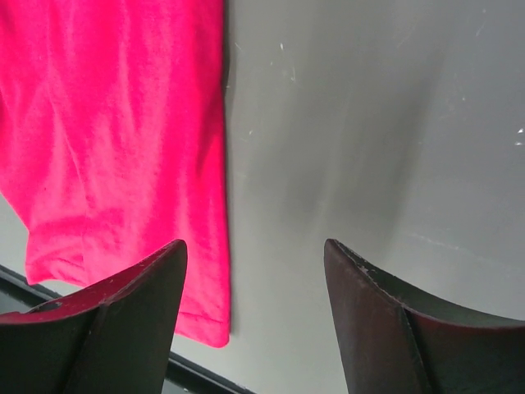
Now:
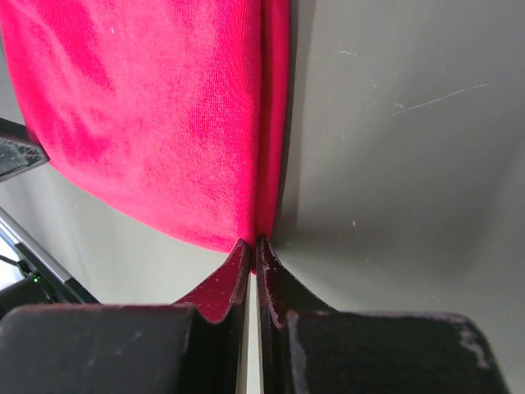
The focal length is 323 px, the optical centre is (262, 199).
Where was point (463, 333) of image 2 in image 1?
on the gripper
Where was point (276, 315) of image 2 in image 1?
on the gripper
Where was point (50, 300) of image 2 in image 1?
out of view
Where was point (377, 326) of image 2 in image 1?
on the gripper
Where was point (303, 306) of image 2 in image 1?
on the gripper
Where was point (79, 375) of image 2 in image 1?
on the gripper
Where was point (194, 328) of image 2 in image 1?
on the gripper
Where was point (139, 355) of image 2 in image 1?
on the gripper
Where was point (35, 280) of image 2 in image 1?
out of view
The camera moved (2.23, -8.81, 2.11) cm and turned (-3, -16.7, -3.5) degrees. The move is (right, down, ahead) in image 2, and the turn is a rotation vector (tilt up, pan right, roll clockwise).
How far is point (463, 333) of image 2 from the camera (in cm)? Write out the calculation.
Same point in image 1: it moves with the camera, so can't triangulate
Estimated depth: about 3.2 cm
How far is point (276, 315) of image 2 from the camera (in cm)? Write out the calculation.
Same point in image 1: it moves with the camera, so can't triangulate
Estimated depth: about 6.7 cm
